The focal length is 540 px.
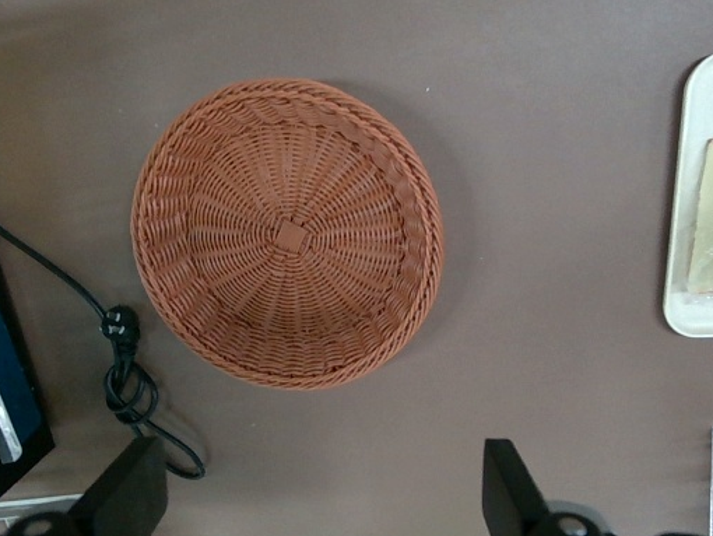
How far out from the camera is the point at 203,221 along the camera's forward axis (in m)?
0.546

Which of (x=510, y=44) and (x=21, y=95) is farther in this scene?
(x=21, y=95)

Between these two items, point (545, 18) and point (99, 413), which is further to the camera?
point (99, 413)

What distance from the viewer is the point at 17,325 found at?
0.617 m

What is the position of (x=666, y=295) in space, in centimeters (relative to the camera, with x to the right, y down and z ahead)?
(30.0, 2.7, 51.6)

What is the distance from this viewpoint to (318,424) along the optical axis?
2.014ft

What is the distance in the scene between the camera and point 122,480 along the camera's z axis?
0.405 ft

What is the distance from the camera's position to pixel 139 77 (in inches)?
20.74

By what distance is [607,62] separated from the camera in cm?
47.4

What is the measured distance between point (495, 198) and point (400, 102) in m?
0.127

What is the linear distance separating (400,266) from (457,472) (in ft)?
0.838

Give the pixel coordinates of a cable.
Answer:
[129, 364]

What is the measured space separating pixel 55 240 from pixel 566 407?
577 mm

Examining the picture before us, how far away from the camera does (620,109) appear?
19.05 inches

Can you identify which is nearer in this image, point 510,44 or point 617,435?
point 510,44

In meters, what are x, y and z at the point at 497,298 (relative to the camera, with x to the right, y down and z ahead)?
(0.143, 0.031, 0.547)

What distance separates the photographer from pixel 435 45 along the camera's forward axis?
1.597ft

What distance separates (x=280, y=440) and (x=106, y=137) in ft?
1.230
